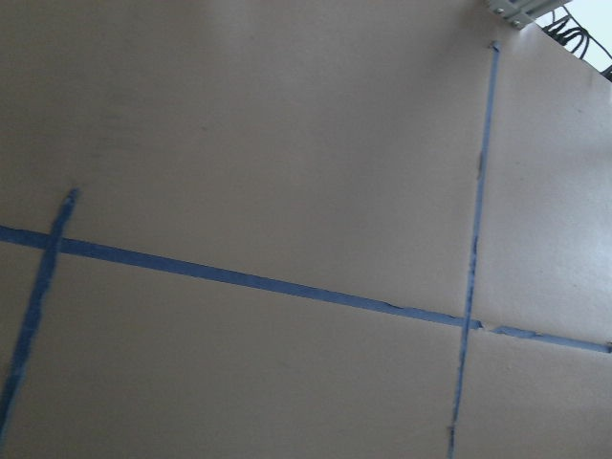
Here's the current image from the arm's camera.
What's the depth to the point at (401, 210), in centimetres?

43.1

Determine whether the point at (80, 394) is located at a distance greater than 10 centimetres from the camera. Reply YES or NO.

YES

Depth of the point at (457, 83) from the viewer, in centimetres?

48.0

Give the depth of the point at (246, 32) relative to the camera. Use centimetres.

36.4

